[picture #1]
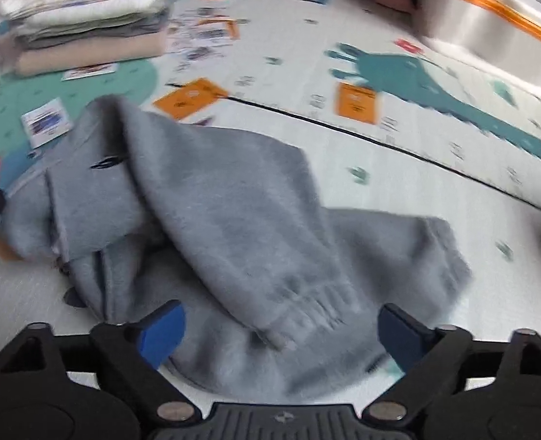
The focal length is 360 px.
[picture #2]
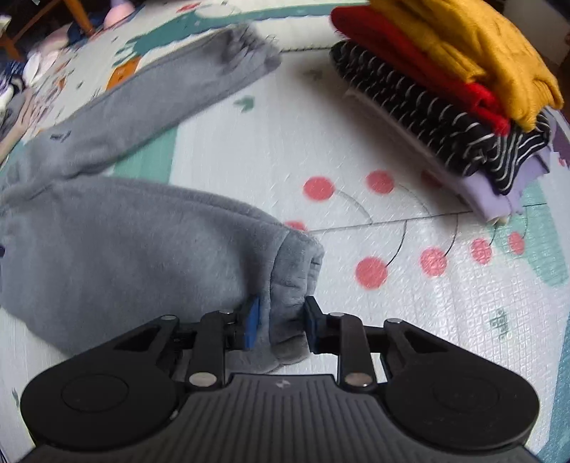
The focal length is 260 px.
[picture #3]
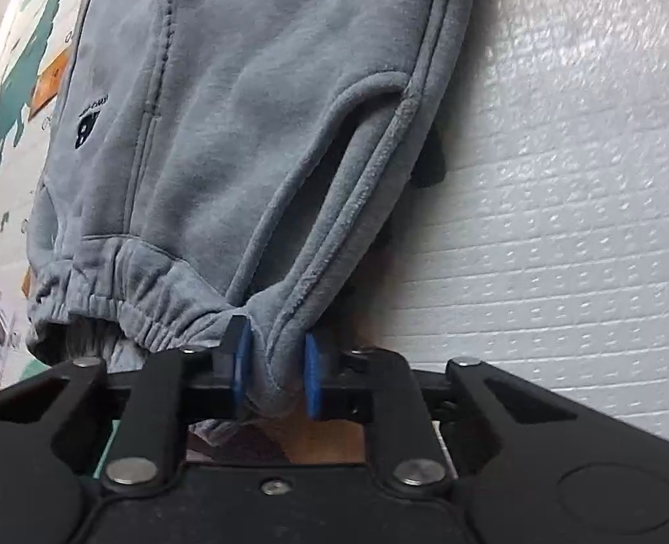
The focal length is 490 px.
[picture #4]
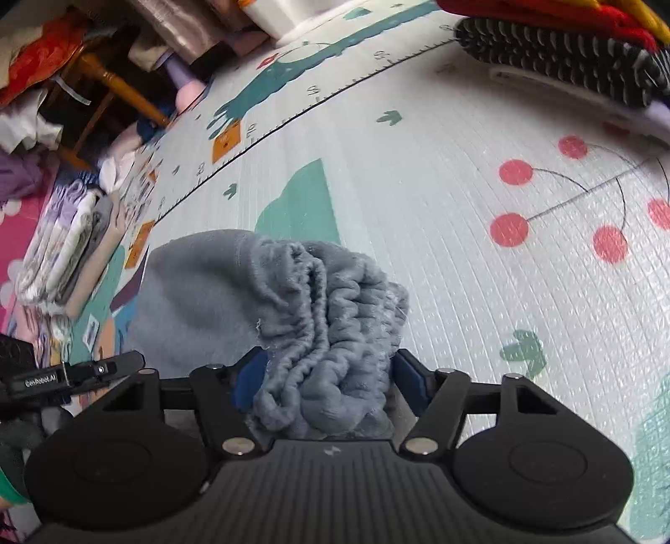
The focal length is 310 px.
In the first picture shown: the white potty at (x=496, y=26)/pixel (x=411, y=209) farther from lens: white potty at (x=496, y=26)
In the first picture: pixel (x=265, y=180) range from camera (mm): 294
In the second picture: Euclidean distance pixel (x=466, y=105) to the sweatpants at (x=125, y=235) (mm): 273
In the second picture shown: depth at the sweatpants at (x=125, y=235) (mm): 177
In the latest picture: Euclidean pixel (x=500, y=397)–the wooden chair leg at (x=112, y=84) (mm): 1067
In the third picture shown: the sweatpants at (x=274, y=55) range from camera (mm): 189
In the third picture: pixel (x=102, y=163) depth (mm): 225
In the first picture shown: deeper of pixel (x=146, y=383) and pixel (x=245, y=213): pixel (x=245, y=213)
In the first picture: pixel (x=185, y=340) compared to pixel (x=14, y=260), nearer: pixel (x=185, y=340)
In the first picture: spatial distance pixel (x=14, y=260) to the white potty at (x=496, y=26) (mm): 871
